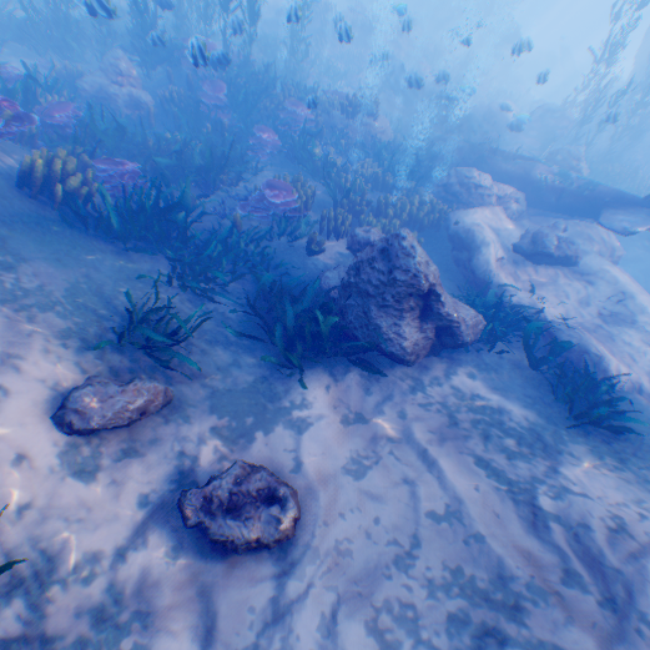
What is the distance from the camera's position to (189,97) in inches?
520

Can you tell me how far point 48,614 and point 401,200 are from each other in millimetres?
10592

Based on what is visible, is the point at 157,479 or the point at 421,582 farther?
the point at 157,479

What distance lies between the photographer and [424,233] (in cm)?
1152

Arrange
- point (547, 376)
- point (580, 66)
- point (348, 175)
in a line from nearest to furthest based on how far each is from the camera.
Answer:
point (547, 376)
point (348, 175)
point (580, 66)

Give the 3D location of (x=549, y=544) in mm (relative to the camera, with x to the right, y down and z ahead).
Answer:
(2397, 2335, 4154)

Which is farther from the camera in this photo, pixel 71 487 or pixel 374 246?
pixel 374 246

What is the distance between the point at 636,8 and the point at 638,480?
21.6 m

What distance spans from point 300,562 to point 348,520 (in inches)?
27.2

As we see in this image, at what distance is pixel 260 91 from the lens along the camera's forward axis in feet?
46.8

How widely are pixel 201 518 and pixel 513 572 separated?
130 inches

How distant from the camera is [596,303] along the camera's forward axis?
9.75m

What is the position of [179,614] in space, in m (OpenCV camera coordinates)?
(-1.39, 2.77, 3.90)

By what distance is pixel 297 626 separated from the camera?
382 cm

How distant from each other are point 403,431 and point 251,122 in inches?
451

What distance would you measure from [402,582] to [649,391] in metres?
6.78

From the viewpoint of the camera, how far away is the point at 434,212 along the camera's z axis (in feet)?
38.2

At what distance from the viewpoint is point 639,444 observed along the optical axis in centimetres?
584

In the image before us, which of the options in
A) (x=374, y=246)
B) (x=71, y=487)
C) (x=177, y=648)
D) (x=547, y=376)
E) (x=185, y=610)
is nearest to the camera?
(x=177, y=648)

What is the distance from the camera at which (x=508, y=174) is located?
13.4 metres

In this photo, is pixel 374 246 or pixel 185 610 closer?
pixel 185 610

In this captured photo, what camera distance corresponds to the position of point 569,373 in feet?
25.1

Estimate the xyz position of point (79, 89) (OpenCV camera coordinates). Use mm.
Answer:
(-7338, -7077, 12289)
